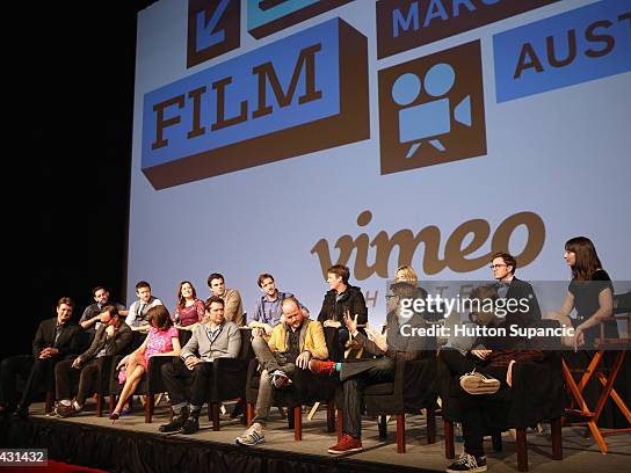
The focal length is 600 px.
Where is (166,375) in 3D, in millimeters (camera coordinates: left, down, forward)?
(1019, 948, 4087)

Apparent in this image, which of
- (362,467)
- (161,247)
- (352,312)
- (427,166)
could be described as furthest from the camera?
(161,247)

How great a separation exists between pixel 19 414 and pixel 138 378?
1163 millimetres

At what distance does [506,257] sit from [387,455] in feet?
4.10

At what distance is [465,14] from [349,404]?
10.4 feet

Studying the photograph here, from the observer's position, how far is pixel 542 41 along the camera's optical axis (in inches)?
166

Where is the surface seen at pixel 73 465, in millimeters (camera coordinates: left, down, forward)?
(1695, 1606, 4196)

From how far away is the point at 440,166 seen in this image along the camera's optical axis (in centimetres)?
463

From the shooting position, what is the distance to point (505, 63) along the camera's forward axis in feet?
14.4

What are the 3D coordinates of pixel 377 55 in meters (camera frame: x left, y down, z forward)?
(-0.53, -1.55, 5.08)

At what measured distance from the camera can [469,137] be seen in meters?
4.49

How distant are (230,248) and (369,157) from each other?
1.81 metres

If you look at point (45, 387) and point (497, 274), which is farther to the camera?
point (45, 387)

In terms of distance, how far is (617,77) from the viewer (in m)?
3.88

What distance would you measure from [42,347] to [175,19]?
4.05 metres

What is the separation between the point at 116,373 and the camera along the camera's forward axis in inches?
180

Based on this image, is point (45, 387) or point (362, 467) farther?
point (45, 387)

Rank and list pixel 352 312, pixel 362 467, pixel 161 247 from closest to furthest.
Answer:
pixel 362 467, pixel 352 312, pixel 161 247

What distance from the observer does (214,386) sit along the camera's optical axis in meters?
3.97

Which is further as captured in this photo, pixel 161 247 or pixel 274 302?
pixel 161 247

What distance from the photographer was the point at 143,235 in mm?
6993

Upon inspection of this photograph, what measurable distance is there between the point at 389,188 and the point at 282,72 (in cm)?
176

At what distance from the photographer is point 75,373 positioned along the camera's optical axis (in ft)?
16.0
